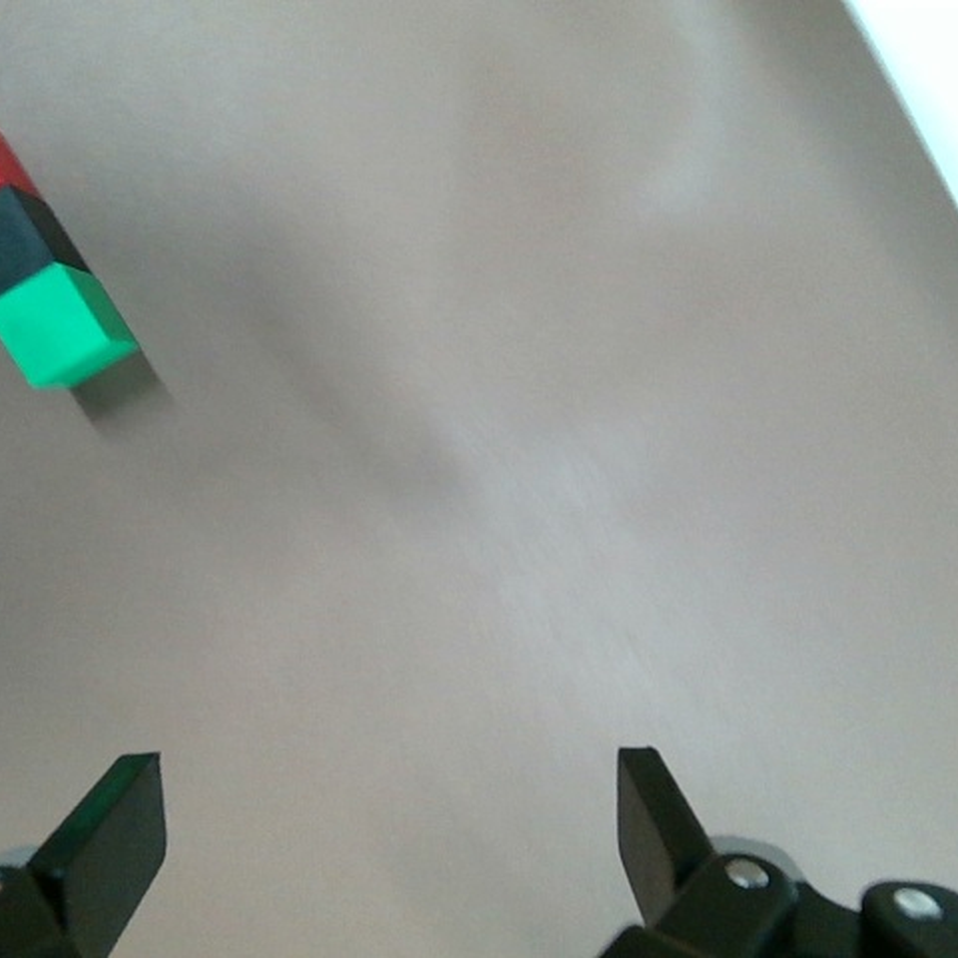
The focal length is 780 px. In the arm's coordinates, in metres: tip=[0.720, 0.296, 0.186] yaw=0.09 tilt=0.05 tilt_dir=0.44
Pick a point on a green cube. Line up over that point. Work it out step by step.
Green cube: pixel (58, 320)
Where the gripper would land: (393, 575)
Error right in the image ~ -0.122 m
Error up in the image ~ 0.108 m
Image right, in the arm's axes = (cos(yaw), sin(yaw)) = (cos(0.09), sin(0.09)) = (0.996, 0.090)
Image up, in the arm's axes = (-sin(yaw), cos(yaw)) = (-0.090, 0.996)
Move = error right * image right + error up * image up = -0.122 * (0.996, 0.090) + 0.108 * (-0.090, 0.996) = (-0.131, 0.097) m
Target = tip + move = (0.720, 0.296) + (-0.131, 0.097) = (0.589, 0.393) m
Length of the move = sqrt((-0.131)**2 + 0.097**2) = 0.163 m
Lined up before moving (within 0.02 m)? 0.163 >= 0.02, so no
